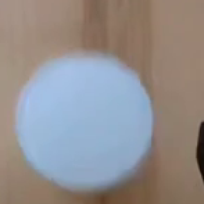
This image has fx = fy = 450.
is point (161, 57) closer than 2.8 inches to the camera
No.
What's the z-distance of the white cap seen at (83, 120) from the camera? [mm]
Around 85 millimetres.
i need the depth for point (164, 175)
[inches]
Around 5.7 inches.
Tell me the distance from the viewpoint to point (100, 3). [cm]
Around 15.8 centimetres.
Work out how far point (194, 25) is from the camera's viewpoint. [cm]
Around 15.7 centimetres.
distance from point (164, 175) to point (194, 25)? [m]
Around 0.052 metres.
